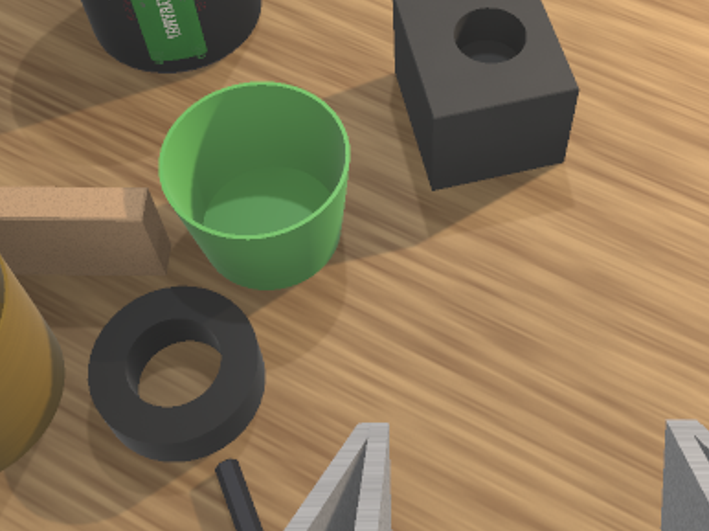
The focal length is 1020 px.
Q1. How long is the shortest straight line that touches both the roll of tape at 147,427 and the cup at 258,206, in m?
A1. 0.011 m

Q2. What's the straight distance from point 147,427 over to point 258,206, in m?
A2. 0.098 m

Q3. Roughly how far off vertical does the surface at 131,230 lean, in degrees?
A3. 1°

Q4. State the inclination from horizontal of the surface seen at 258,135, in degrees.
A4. 83°

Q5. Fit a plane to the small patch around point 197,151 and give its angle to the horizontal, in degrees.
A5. 83°

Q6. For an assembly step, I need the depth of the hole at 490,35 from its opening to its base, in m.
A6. 0.019 m

